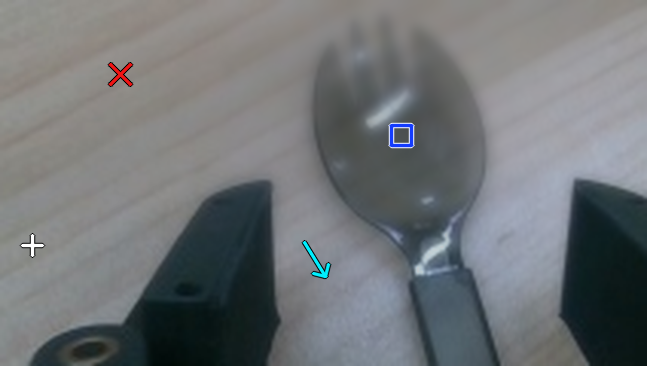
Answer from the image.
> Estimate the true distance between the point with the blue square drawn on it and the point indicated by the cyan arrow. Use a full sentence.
A string stretched from the point with the blue square drawn on it to the point indicated by the cyan arrow would measure 30mm.
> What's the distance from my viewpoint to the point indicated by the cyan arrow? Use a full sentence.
From where the picture was taken, the point indicated by the cyan arrow is about 124mm away.
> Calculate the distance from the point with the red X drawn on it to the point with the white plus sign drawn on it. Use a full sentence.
Between the point with the red X drawn on it and the point with the white plus sign drawn on it, the distance is 40mm.
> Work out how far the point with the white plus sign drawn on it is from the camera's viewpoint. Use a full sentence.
As far as I can tell, the point with the white plus sign drawn on it is 129mm from the camera.
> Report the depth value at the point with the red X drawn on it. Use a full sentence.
The range from the camera to the point with the red X drawn on it is 145mm.
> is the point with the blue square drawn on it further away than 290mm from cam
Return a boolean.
false
